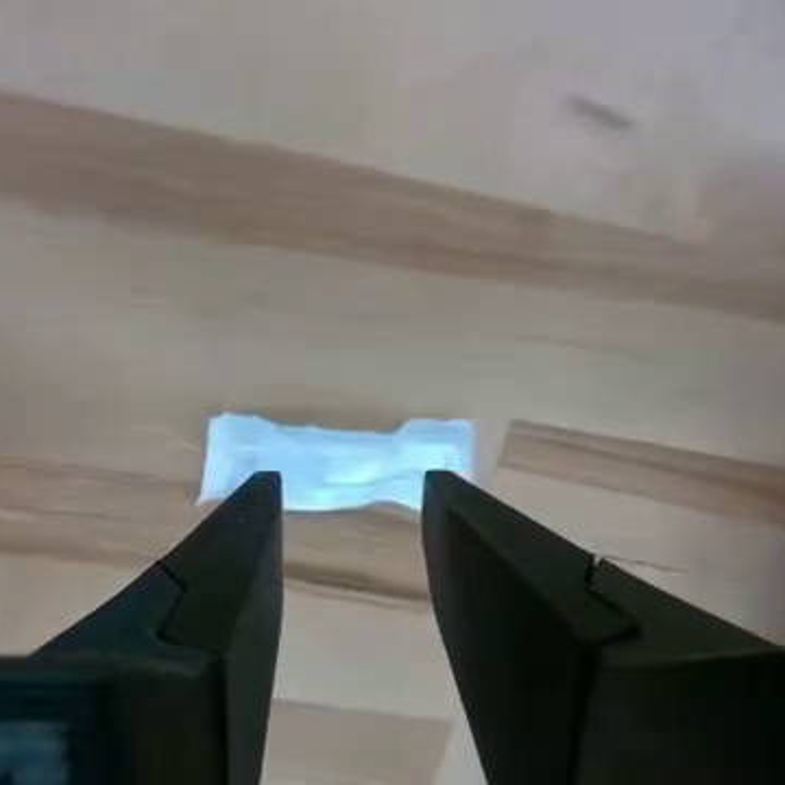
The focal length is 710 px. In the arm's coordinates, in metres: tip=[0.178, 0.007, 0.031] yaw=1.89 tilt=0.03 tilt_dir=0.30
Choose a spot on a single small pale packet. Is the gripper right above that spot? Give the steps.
Single small pale packet: at (339, 456)
Where the gripper would land: (354, 398)
Gap right in the image ≈ -0.002 m
Gap up in the image ≈ -0.014 m
Image right, in the arm's axes = (cos(yaw), sin(yaw)) = (cos(1.89), sin(1.89)) = (-0.314, 0.949)
Image up, in the arm's axes = (-sin(yaw), cos(yaw)) = (-0.949, -0.314)
Move = gap right * image right + gap up * image up = -0.002 * (-0.314, 0.949) + (-0.014) * (-0.949, -0.314) = (0.014, 0.002) m
Target = tip + move = (0.178, 0.007) + (0.014, 0.002) = (0.192, 0.009) m
Length of the move = sqrt(0.014^2 + 0.002^2) = 0.014 m
Lined up (within 0.02 m)? 0.014 < 0.02, so yes
